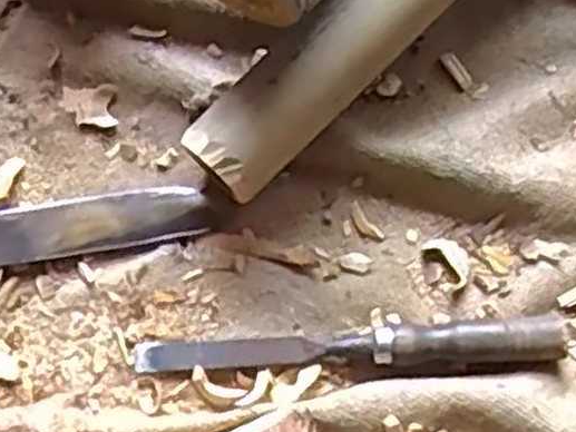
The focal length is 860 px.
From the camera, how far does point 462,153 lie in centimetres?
50.9

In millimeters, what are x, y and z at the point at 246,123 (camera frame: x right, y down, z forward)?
(-23, -51, 475)

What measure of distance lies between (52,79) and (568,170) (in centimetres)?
31.8

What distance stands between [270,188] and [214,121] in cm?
5.9

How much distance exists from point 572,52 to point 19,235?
35.6cm

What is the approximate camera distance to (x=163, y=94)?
0.528 m

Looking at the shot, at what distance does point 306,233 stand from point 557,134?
16.4 cm

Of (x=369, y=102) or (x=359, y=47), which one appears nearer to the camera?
(x=359, y=47)

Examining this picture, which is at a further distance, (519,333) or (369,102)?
(369,102)

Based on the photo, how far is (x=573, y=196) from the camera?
1.674ft

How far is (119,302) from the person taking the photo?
508mm

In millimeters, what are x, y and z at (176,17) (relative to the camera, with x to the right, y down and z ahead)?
(-69, -124, 535)

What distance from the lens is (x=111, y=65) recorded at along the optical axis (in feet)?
1.739

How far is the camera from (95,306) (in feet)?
1.661

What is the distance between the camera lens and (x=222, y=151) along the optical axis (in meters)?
0.471

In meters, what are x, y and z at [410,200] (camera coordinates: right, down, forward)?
(0.074, -0.009, 0.526)

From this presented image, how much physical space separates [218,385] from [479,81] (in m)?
0.245

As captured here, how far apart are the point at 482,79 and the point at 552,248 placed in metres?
0.113

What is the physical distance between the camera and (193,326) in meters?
0.508

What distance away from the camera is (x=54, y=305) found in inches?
19.91
